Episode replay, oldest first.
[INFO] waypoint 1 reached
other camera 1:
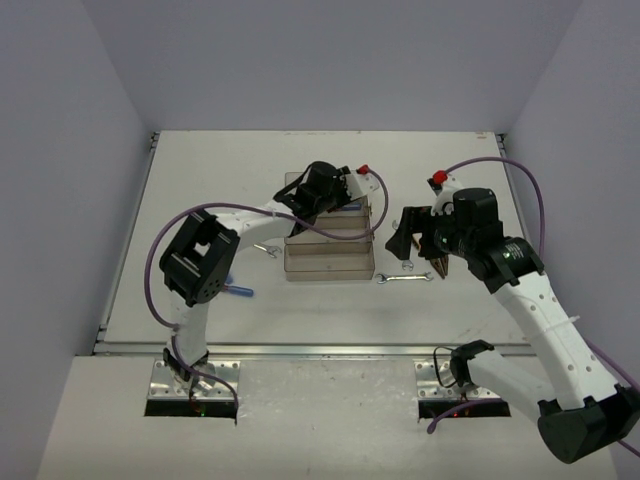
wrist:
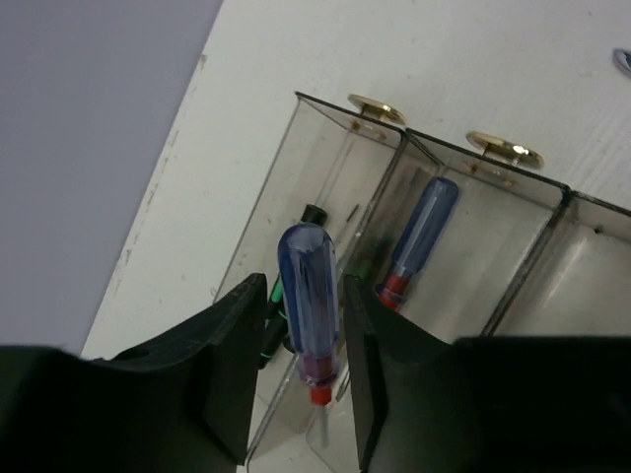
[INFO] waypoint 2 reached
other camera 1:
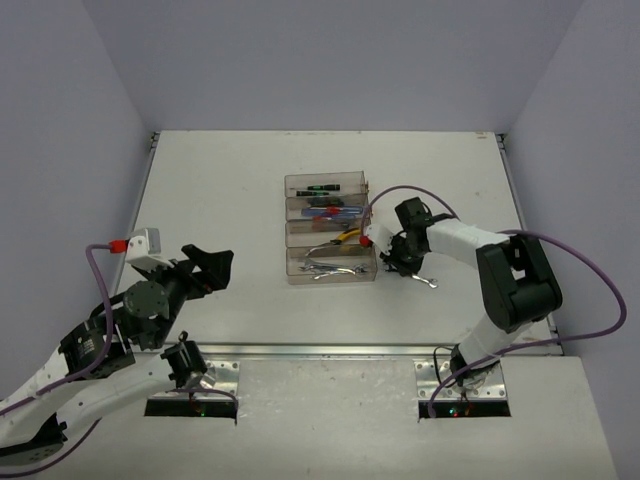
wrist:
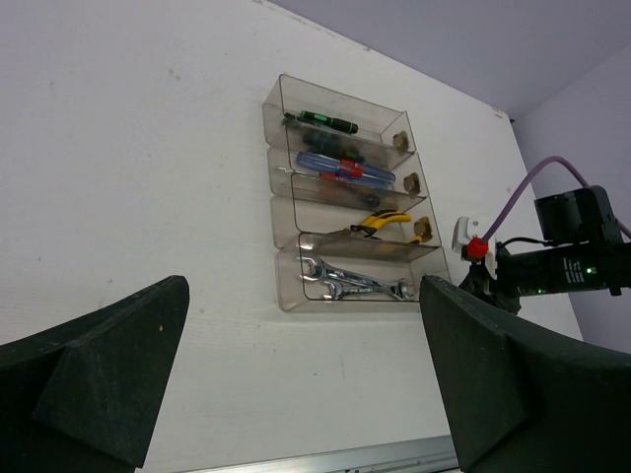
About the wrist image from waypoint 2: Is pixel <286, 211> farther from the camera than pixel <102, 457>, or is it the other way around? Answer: Pixel <286, 211>.
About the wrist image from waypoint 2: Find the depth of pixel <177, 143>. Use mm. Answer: 464 mm.
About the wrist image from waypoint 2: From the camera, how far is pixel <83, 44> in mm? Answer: 451 mm.
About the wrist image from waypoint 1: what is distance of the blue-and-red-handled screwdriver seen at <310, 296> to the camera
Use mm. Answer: 133 mm.
